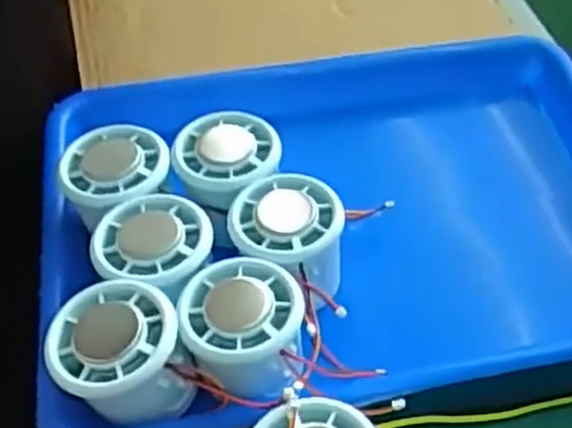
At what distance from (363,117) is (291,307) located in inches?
8.48

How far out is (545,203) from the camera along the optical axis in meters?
0.546

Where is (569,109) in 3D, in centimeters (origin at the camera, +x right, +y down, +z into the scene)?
(19.2, -7.1, 52.6)

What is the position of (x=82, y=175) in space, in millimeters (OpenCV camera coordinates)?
(-104, -19, 439)

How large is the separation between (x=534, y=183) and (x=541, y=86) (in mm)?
67

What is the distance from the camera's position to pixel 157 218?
411 millimetres

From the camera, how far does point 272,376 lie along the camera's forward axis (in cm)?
37.4

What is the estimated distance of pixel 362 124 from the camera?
0.551 metres

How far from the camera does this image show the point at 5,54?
0.546 meters

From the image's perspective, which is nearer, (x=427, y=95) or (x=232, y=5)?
(x=427, y=95)

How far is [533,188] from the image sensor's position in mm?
546

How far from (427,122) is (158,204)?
0.716 ft

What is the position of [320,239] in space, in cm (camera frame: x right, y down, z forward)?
(1.7, 1.3, 39.3)

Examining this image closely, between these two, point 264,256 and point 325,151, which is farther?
point 325,151

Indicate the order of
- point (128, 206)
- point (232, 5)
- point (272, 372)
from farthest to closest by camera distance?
point (232, 5)
point (128, 206)
point (272, 372)

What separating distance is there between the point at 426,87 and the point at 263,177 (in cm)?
17.3

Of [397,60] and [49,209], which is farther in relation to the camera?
[397,60]

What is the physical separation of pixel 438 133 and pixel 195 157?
0.638ft

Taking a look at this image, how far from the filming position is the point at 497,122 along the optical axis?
546 millimetres

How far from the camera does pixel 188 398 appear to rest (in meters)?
0.388

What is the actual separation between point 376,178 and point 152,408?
25.3 centimetres

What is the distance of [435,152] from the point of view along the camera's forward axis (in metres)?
0.556

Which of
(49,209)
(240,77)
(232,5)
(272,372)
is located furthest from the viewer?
(232,5)
